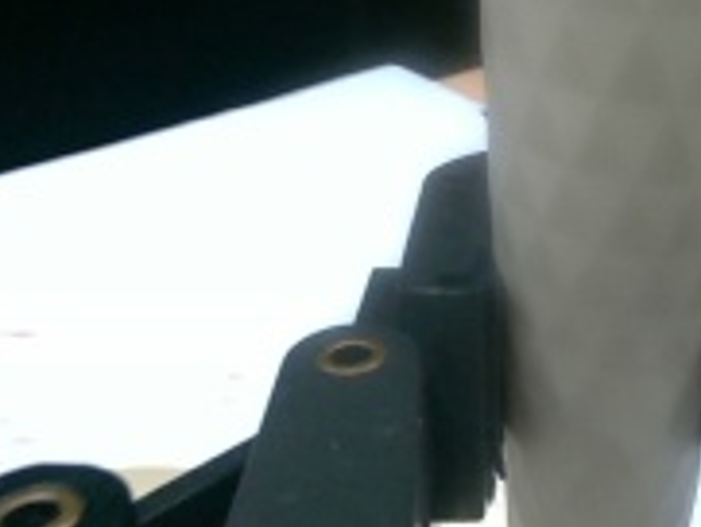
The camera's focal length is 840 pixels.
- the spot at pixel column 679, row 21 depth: 2.2 inches
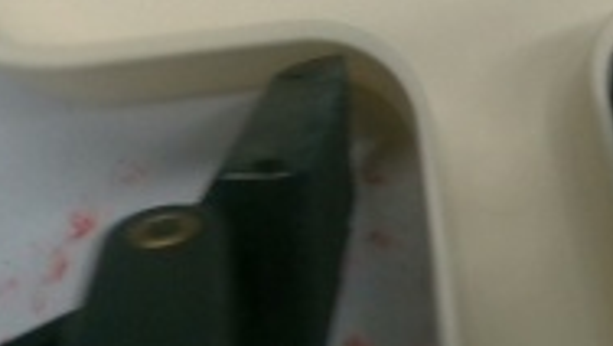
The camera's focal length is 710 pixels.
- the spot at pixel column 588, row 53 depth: 3.7 inches
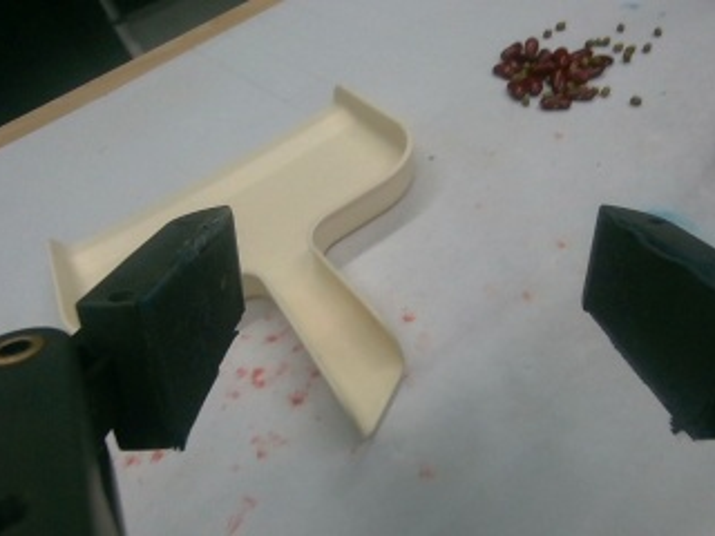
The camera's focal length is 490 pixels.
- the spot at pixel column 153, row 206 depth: 10.7 inches
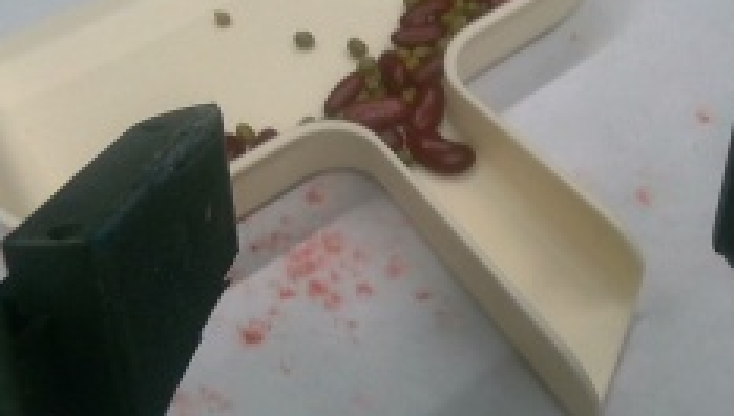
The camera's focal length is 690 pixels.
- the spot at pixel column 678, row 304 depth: 5.4 inches
